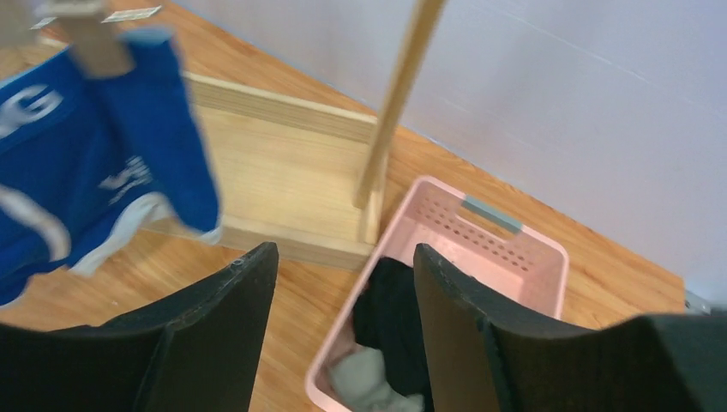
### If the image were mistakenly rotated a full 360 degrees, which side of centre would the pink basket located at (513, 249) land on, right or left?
right

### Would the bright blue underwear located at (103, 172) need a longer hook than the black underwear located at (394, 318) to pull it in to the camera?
no

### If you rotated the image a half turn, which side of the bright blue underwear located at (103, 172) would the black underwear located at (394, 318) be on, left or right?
left

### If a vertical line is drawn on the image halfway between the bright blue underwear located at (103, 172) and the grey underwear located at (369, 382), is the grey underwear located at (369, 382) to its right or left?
right

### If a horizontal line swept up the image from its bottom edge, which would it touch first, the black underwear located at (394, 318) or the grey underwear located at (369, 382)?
the grey underwear

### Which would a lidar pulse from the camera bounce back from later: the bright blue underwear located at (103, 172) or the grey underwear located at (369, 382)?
the grey underwear

